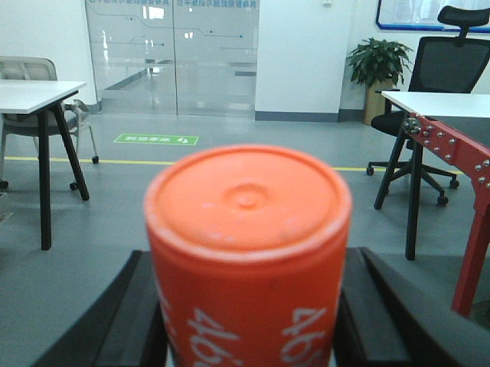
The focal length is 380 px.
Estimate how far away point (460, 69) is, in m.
2.687
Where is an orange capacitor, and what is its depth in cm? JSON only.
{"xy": [246, 253], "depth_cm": 6.9}
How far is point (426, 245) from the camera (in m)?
2.087
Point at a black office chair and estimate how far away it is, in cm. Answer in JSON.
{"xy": [444, 69], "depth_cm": 275.1}
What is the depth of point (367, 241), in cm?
210.4
